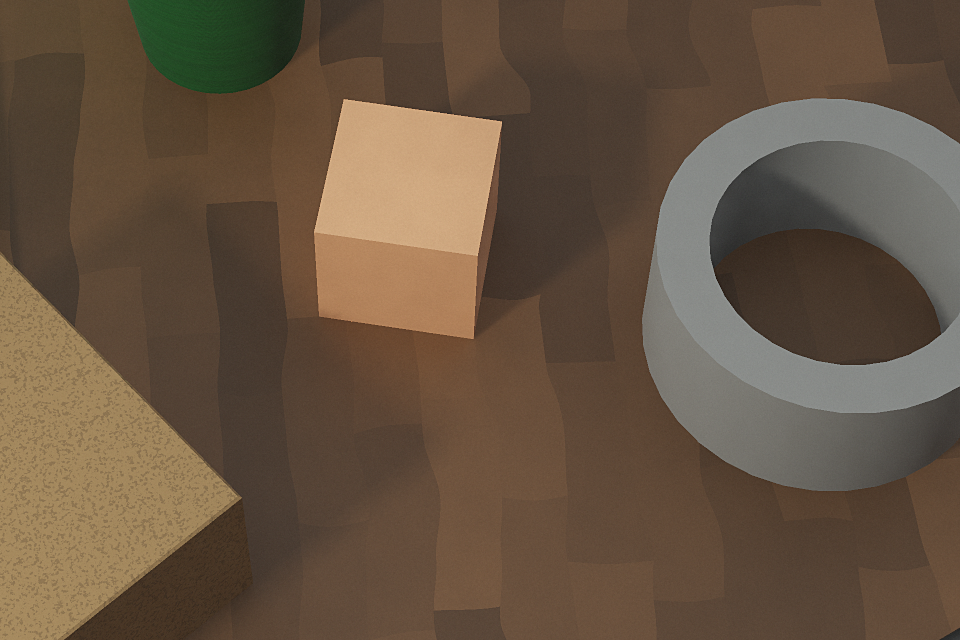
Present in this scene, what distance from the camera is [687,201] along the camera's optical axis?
0.702 metres

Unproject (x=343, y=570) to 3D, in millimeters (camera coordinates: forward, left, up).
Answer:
(692, 39, -71)

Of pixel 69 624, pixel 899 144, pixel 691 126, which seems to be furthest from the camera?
pixel 691 126

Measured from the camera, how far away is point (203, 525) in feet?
2.088

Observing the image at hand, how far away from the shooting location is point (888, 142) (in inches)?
28.12

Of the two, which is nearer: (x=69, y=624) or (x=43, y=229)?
(x=69, y=624)

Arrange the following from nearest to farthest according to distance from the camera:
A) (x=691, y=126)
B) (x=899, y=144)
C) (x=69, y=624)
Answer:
(x=69, y=624) < (x=899, y=144) < (x=691, y=126)

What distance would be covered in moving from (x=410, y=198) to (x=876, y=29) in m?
0.188

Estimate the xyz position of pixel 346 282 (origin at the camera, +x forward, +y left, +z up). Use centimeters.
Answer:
(71.5, 3.9, 1.1)

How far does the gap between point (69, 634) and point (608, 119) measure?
0.257 m

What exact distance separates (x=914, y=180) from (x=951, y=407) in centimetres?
7.3

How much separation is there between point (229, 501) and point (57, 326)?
7.3 cm

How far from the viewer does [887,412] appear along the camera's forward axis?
2.195 ft

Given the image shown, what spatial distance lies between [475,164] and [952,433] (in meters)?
0.160

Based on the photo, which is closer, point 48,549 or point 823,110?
point 48,549

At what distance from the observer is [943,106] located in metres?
0.781

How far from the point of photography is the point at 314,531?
69.8 centimetres

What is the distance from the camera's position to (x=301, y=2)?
76.2 centimetres

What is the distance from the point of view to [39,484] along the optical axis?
641mm

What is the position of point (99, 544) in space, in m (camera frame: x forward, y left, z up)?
(0.633, 0.099, -0.059)

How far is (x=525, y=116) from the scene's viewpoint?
774mm

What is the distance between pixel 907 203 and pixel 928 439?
7.5 cm

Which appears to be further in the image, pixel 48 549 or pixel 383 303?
pixel 383 303
